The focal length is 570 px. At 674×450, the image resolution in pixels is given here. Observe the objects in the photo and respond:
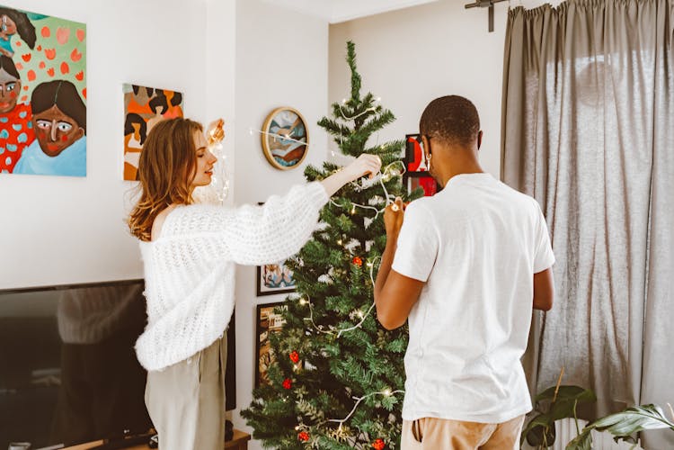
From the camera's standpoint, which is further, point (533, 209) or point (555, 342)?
point (555, 342)

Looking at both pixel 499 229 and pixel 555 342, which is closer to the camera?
pixel 499 229

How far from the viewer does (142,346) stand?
194 cm

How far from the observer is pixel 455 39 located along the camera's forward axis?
314 centimetres

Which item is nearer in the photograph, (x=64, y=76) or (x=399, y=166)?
(x=399, y=166)

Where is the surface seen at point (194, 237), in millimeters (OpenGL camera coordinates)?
(-434, -37, -1730)

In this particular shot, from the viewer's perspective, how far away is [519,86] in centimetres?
273

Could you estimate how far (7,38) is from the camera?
221 centimetres

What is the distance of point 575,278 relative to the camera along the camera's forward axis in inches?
104

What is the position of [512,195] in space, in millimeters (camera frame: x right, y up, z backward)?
(443, 74, -1435)

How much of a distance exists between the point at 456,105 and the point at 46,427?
6.08 ft

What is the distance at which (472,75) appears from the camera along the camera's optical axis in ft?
10.1

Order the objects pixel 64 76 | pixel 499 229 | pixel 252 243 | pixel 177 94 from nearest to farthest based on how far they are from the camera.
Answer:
1. pixel 499 229
2. pixel 252 243
3. pixel 64 76
4. pixel 177 94

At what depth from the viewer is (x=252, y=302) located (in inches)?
116

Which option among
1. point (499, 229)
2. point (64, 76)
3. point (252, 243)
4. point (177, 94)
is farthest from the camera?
point (177, 94)

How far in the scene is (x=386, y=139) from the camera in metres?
3.45

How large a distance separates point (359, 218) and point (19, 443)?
147 centimetres

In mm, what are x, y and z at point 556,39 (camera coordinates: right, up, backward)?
(1035, 874, -2678)

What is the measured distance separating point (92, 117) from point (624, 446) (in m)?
2.78

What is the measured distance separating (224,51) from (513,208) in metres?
1.94

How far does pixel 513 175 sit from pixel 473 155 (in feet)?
4.53

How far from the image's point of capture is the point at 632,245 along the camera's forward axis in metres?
2.45

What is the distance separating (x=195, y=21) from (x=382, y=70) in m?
1.16
